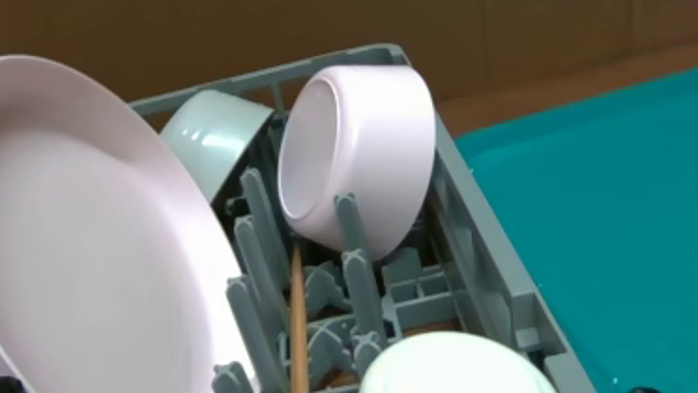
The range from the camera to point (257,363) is 28.2cm.
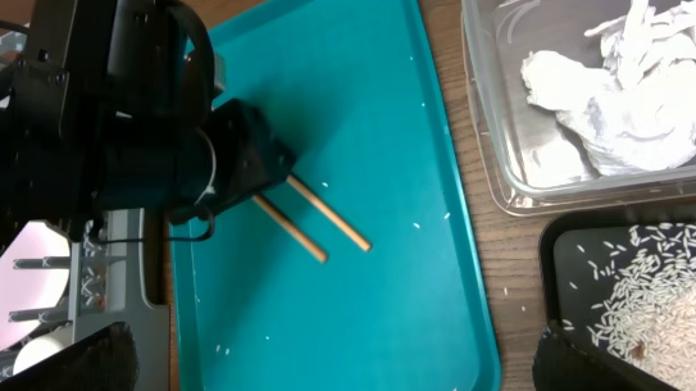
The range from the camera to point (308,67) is 41.2cm.
